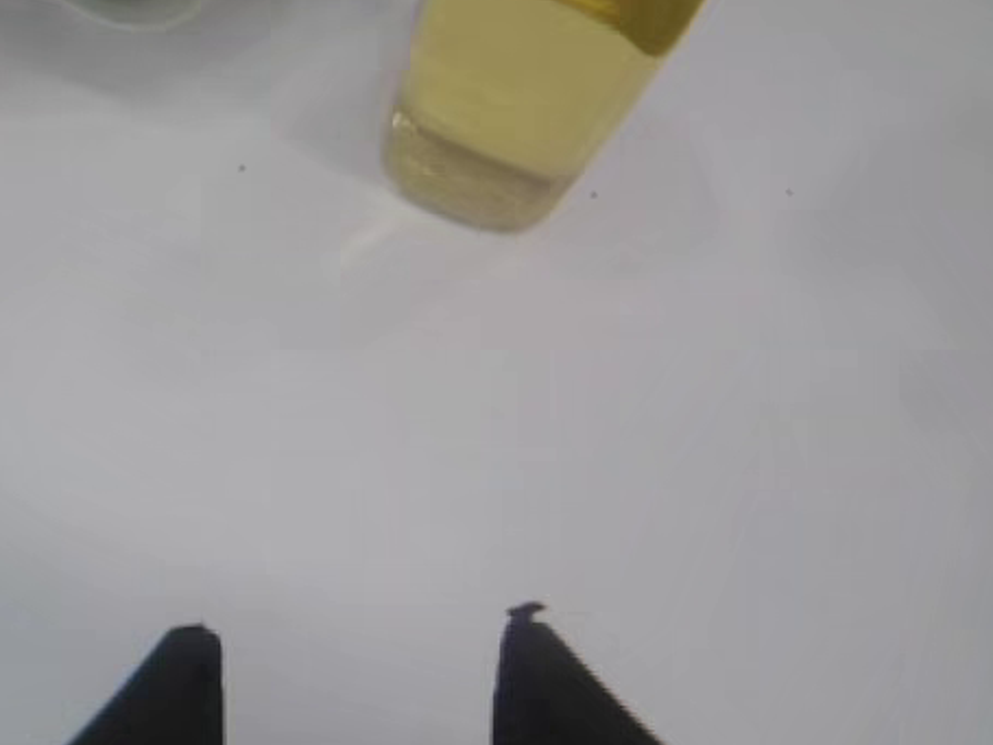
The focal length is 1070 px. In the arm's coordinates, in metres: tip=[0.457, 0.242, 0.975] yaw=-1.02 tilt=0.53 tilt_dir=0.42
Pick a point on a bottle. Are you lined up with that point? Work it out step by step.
Bottle: at (546, 27)
Going straight down, the gripper lands at: (298, 633)
Offset right in the image ≈ 0.049 m
Offset up in the image ≈ 0.135 m
Image right, in the arm's axes = (cos(yaw), sin(yaw)) = (cos(-1.02), sin(-1.02)) = (0.523, -0.852)
Image up, in the arm's axes = (-sin(yaw), cos(yaw)) = (0.852, 0.523)
Move = offset right * image right + offset up * image up = 0.049 * (0.523, -0.852) + 0.135 * (0.852, 0.523) = (0.141, 0.029) m
New position = tip + move = (0.457, 0.242) + (0.141, 0.029) = (0.598, 0.271) m
Length of the move = sqrt(0.141^2 + 0.029^2) = 0.144 m
Lined up (within 0.02 m)? 0.144 >= 0.02, so no
